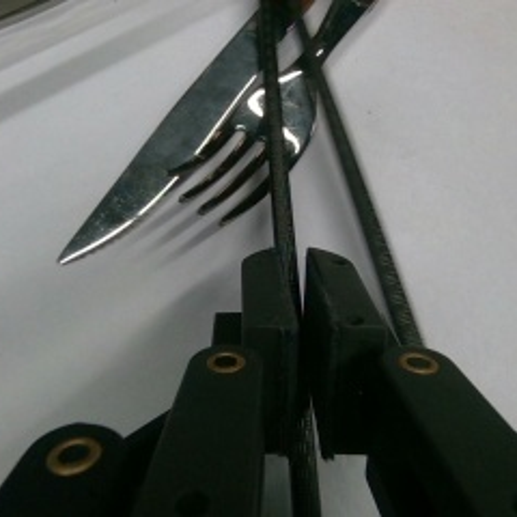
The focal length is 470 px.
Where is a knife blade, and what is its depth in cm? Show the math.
Location: (164, 162)
Edge pixels: (151, 134), (192, 166)
Size in pixels = √((192 - 151)² + (166 - 134)²) = 52 px
Physical size ≈ 1.5 cm
Depth = focal length × physical size / size in pixels = 470 × 1.5 / 52 = 13.6 cm
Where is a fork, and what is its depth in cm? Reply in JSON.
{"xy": [244, 117], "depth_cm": 13.7}
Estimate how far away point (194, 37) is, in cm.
15.2
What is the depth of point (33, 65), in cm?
14.4
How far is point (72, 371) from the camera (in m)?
0.111
